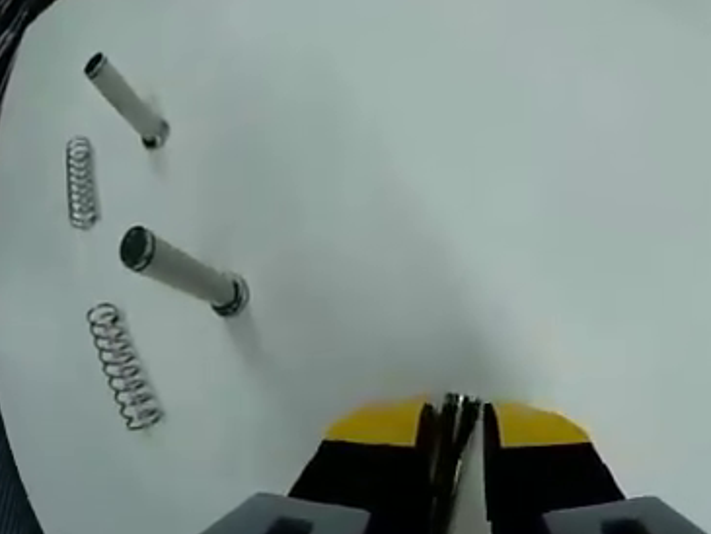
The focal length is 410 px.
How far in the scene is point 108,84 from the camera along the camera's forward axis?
14.0 cm

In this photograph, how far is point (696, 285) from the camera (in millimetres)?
118

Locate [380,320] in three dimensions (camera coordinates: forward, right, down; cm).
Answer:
(14.0, 0.8, 1.8)

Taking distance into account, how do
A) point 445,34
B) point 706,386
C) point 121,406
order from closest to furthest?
point 706,386 < point 121,406 < point 445,34

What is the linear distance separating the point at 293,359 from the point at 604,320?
0.359ft

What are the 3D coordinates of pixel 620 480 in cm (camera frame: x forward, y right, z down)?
(10.6, 8.5, 7.7)

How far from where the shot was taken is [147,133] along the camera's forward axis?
0.578 feet

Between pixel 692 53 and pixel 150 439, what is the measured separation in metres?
0.325

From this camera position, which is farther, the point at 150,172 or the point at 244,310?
the point at 150,172

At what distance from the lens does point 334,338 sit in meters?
0.141

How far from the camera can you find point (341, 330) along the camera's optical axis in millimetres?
141

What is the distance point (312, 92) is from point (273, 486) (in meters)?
0.162

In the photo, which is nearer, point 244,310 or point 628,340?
point 628,340

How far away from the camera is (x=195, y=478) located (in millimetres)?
136

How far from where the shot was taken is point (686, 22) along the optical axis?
15.4cm

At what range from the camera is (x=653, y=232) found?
128mm

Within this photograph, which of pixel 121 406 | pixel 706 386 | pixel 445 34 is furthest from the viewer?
pixel 445 34

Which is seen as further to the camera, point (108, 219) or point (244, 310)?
point (108, 219)

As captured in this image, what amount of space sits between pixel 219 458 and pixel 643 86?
243 millimetres

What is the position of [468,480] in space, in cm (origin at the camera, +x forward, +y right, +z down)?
(12.1, 3.4, 7.2)

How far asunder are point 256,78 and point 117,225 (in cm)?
9.8

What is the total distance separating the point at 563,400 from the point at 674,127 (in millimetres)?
133

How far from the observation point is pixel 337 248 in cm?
15.1
